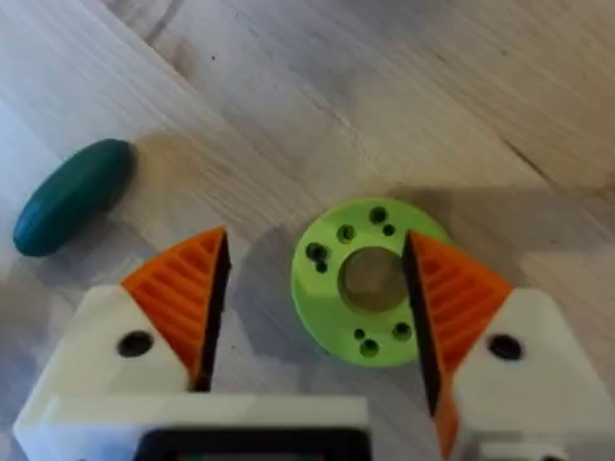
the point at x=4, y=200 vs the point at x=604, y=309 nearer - the point at x=604, y=309
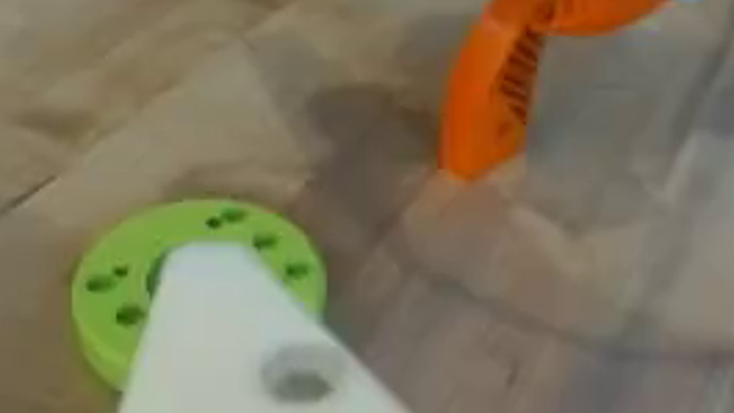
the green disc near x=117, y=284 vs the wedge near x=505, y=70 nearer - the green disc
